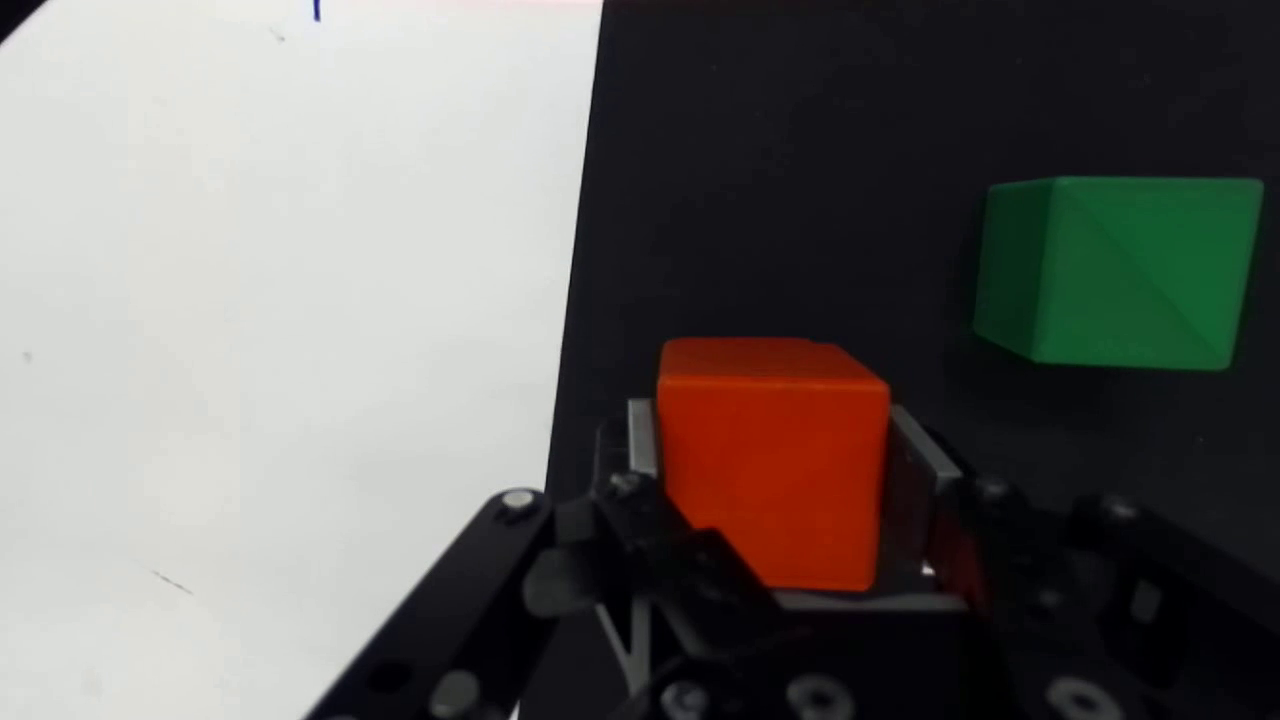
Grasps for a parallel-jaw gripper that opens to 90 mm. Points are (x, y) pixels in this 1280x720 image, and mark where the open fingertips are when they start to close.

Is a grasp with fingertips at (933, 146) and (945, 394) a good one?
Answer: No

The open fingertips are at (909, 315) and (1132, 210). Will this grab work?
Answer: No

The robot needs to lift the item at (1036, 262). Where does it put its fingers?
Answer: [[1044, 375], [1113, 151]]

